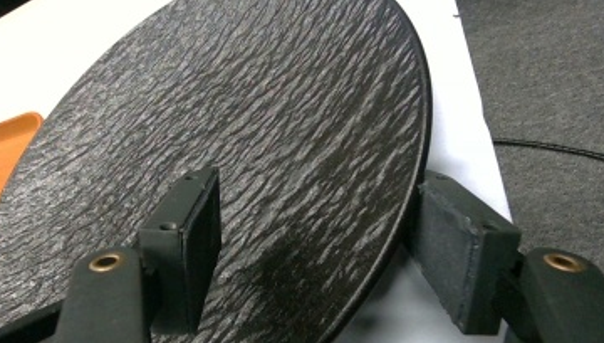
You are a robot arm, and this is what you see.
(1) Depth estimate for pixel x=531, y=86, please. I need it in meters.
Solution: 0.821 m
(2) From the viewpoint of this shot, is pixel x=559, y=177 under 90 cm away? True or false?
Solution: true
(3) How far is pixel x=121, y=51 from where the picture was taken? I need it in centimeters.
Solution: 20.7 cm
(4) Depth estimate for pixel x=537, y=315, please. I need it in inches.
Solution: 2.3 in
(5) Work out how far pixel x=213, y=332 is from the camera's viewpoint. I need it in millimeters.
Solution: 89 mm
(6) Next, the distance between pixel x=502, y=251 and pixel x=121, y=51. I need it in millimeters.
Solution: 216 mm
